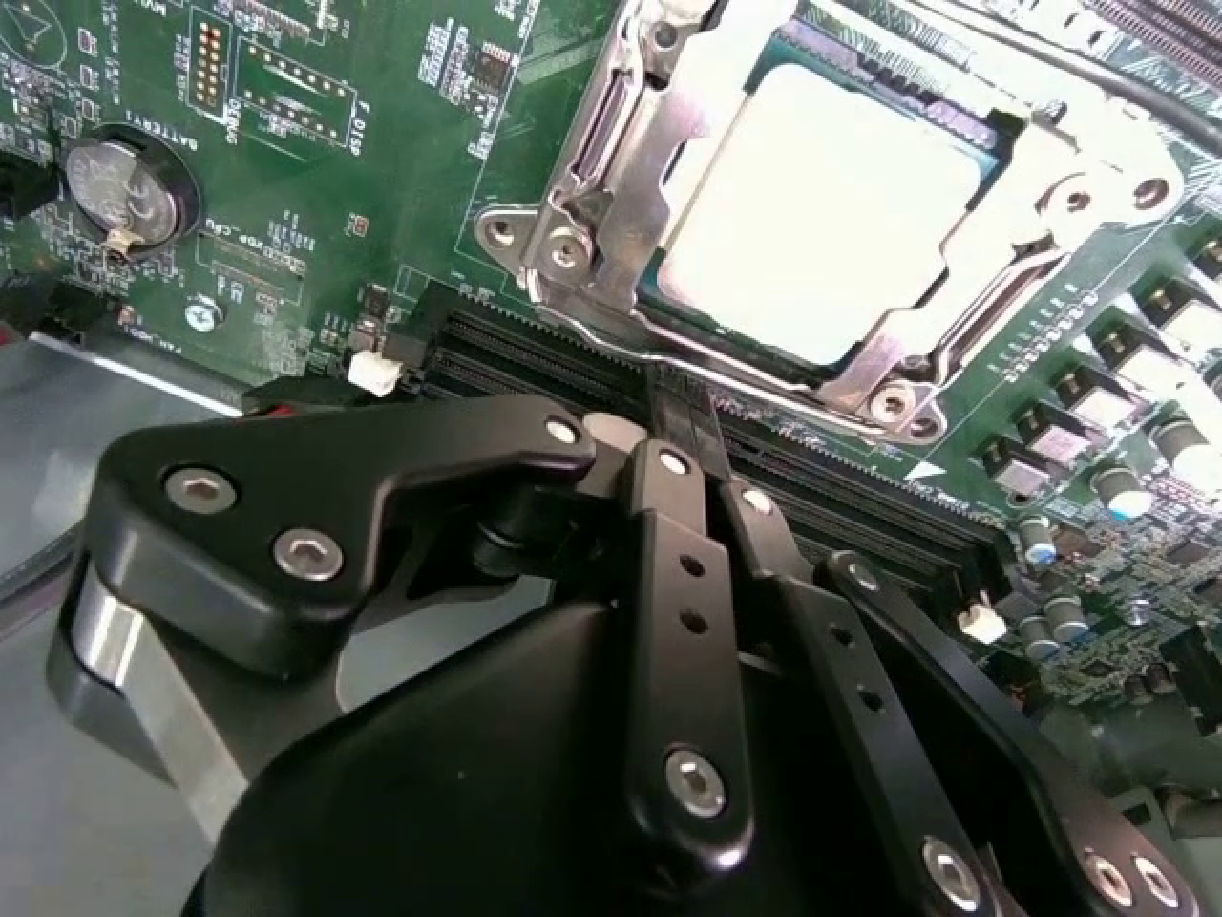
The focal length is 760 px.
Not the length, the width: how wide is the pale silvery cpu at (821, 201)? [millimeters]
Close to 44 millimeters.
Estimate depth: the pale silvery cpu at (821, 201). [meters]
0.121 meters from the camera.
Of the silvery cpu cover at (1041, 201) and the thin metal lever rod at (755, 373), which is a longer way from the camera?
The thin metal lever rod is deeper.
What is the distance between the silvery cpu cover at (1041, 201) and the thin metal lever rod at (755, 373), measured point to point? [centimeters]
Around 5.5 centimeters.
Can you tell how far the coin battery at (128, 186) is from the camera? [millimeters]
136 millimeters.
